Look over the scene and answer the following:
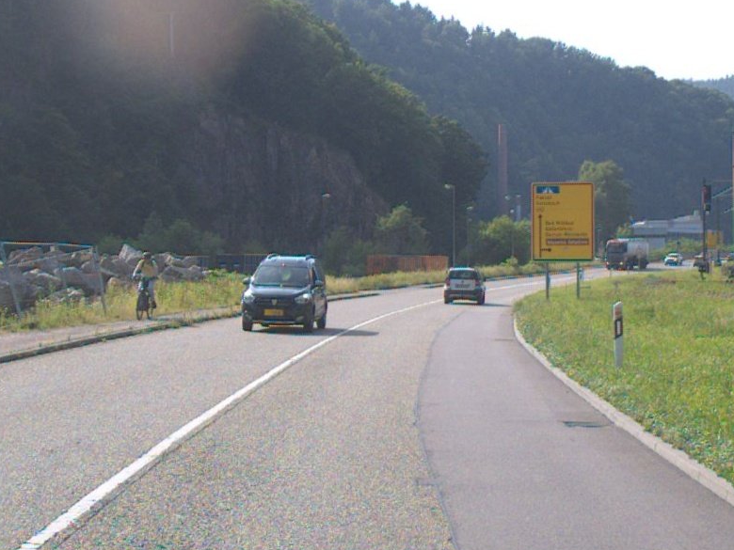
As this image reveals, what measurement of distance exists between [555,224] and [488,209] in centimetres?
276

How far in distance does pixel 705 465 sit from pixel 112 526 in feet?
16.3

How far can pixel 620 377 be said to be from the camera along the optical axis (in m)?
19.5

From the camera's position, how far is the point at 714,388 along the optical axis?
55.4 ft

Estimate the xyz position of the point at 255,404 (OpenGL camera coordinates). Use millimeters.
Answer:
(-1319, -1464, -17985)

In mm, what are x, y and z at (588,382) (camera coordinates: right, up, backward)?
(2959, -1366, -20253)

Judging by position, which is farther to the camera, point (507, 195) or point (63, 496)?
point (507, 195)

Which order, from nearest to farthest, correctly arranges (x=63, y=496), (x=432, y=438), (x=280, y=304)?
(x=63, y=496), (x=432, y=438), (x=280, y=304)

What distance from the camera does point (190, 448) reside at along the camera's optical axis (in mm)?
13495

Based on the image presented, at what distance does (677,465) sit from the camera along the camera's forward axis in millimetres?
12581

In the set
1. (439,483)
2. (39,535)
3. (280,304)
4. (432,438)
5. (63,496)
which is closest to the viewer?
(39,535)

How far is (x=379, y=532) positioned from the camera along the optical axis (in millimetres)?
9234

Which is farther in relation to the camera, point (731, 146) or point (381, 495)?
point (731, 146)

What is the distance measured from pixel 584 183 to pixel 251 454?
158ft

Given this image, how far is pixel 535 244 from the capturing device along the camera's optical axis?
60.7 m

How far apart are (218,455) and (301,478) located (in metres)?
1.53

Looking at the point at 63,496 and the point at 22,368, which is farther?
the point at 22,368

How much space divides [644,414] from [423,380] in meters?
7.25

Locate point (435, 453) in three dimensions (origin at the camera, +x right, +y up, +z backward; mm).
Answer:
(606, -1505, -13448)

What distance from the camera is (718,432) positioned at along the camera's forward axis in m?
12.9

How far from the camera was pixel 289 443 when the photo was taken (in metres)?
14.1

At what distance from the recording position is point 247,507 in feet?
34.0

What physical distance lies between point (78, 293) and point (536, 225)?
21.3m
